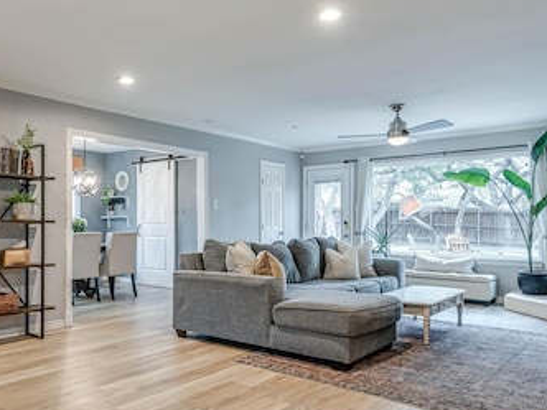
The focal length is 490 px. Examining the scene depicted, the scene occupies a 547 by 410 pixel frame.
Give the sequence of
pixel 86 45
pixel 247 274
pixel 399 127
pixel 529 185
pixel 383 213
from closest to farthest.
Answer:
pixel 86 45, pixel 247 274, pixel 399 127, pixel 529 185, pixel 383 213

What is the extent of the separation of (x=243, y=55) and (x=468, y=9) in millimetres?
1650

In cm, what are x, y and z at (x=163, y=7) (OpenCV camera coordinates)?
(-73, -128, 318)

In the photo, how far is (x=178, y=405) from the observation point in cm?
293

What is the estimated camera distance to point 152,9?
3194mm

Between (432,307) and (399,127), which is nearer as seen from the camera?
(432,307)

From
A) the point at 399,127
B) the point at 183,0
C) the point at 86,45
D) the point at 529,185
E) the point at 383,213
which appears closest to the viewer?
the point at 183,0

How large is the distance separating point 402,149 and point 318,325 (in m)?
5.22

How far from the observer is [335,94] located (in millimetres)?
5547

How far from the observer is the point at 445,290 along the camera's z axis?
18.3ft

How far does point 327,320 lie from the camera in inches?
154

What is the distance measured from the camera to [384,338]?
4378 mm

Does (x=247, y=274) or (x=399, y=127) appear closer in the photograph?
(x=247, y=274)

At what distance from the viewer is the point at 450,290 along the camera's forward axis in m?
5.61

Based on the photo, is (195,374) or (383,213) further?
(383,213)

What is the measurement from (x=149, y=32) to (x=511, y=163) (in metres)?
6.19

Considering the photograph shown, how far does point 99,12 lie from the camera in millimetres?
3188

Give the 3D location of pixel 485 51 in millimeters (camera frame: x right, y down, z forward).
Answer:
(1661, -1225, 4382)

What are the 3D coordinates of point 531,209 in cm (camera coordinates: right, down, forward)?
(340, 9, 730)

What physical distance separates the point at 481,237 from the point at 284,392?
18.8ft

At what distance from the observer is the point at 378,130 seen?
7673mm

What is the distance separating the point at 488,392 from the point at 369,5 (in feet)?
8.74

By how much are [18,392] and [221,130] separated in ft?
16.9
